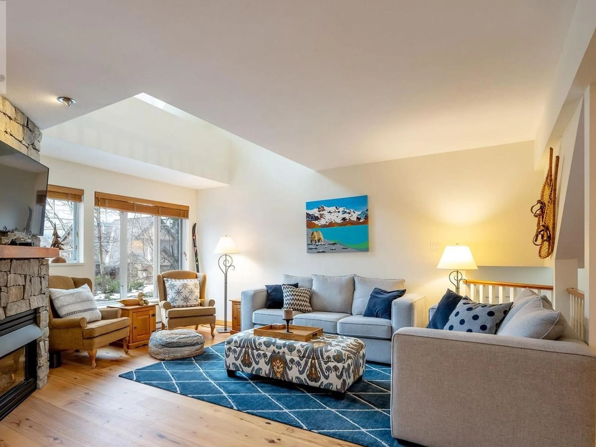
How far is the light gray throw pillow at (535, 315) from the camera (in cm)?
194.2
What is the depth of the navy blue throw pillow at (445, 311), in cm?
292.4
